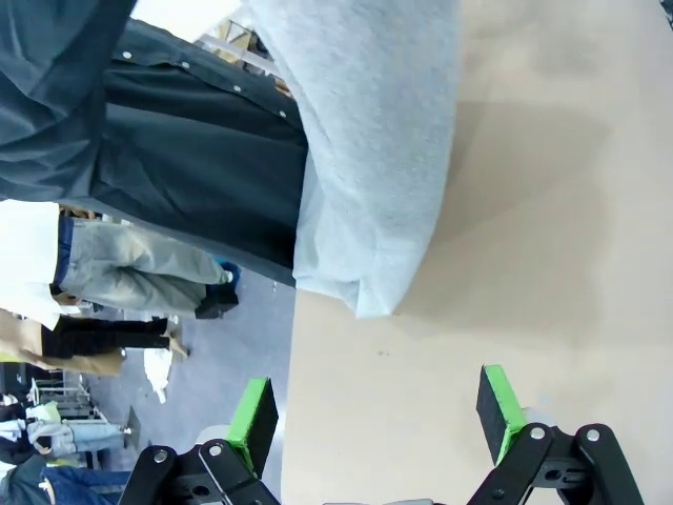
(1) Camera-to-surface at (113,177) range? Answer in cm. No need to be exact.
Solution: 41
(2) Depth estimate for the surface at (474,412), please. Answer in cm. No need to be exact.
Solution: 40
(3) Which one's nearer, the surface at (218,263) or the surface at (16,294)?
Solution: surface at (16,294)
(4) Which is at less depth: the surface at (410,337) or the surface at (568,471)?
Solution: surface at (568,471)
(5) Judging from the image, how far is the surface at (410,337) from the surface at (113,177)? Answer in cm. No need to be exact.
Solution: 42
(6) For this image, determine the depth of the surface at (648,115). Answer in cm. No need to be exact.
Solution: 30
(7) If you measured straight from the surface at (218,263) to the surface at (568,471) with a ruler, what would you get? Answer in cm. No need to be exact.
Solution: 220
(8) Quick check: how far is the surface at (474,412) from the surface at (16,294)? Answer in cm. No need to be exact.
Solution: 185
